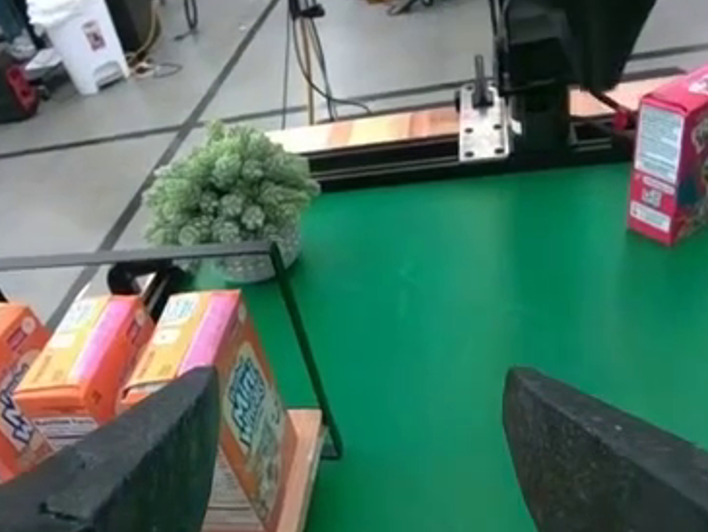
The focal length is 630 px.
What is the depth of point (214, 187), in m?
0.529
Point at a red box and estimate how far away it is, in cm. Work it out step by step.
Position in the image: (695, 111)
Edges: (669, 243), (704, 66)
Size in the image = √((704 - 669)² + (243 - 66)²) = 180 px
True size ≈ 13.3 cm
Depth = focal length × true size / size in the image = 630 × 13.3 / 180 = 46.5 cm
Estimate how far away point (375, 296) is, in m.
0.545
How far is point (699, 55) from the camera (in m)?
2.490
